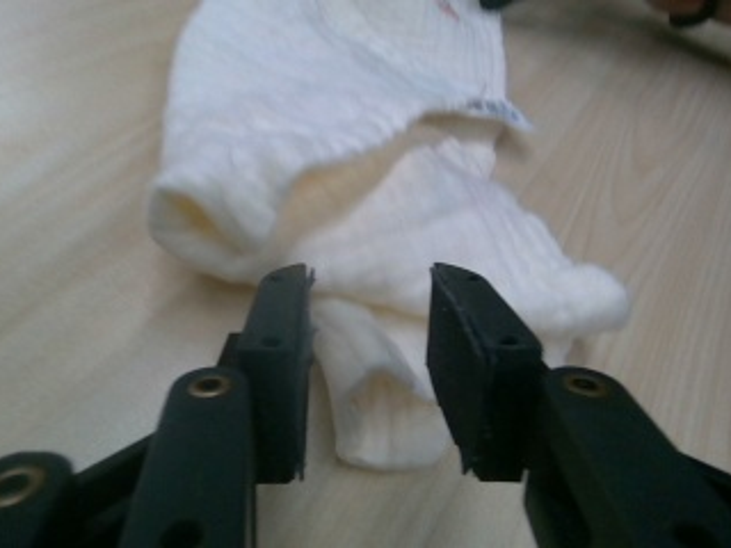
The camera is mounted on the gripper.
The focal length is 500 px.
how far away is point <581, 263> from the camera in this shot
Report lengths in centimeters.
19cm.
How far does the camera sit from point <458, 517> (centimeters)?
That's 13cm.
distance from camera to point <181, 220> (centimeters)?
Depth: 13cm.
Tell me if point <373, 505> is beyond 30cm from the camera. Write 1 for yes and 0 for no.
0
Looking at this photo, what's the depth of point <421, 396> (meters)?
0.12m or so.
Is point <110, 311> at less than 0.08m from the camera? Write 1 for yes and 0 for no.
0
